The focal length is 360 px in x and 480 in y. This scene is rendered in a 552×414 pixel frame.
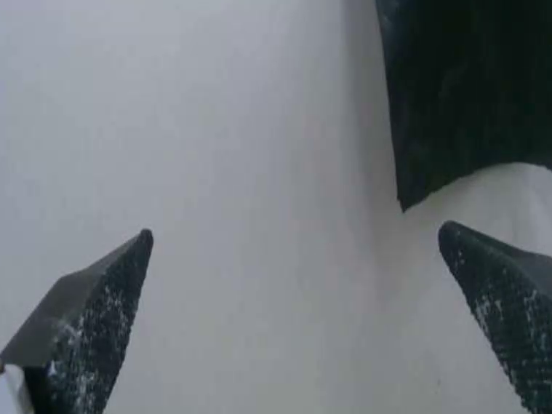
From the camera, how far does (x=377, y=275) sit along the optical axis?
0.519 metres

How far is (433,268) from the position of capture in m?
0.520

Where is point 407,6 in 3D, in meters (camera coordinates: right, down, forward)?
(0.142, -0.163, 0.386)

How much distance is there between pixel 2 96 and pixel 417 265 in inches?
22.80

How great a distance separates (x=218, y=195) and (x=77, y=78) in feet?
0.691

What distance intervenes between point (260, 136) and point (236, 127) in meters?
0.032

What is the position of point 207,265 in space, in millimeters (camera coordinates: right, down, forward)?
(-93, 60, 481)

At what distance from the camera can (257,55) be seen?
17.82 inches

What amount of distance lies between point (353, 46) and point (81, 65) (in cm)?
34.6

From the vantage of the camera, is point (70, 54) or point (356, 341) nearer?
point (70, 54)

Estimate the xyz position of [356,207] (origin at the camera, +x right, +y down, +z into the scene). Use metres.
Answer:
(0.112, 0.000, 0.499)

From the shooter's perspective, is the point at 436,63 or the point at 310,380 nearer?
the point at 436,63

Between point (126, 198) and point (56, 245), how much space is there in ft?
0.327

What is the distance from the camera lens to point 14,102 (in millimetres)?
434

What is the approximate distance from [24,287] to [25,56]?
0.725 feet

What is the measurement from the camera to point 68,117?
0.444 m

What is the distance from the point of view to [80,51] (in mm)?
441

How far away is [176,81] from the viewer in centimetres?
45.5

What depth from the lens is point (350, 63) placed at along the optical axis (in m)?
0.457

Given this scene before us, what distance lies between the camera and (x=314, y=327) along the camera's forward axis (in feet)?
1.679

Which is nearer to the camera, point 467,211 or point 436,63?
point 436,63
